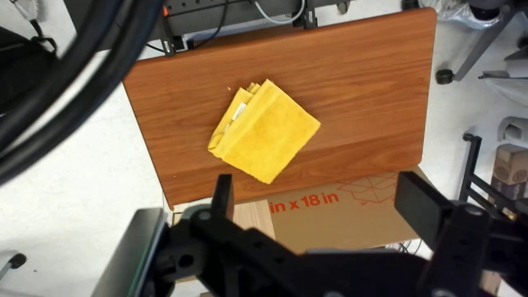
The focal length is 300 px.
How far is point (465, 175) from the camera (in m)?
1.617
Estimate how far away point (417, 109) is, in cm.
65.3
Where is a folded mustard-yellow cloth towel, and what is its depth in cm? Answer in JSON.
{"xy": [268, 136], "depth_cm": 62.7}
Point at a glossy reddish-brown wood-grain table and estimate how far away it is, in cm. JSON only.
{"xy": [164, 111], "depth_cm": 59.4}
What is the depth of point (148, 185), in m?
1.560
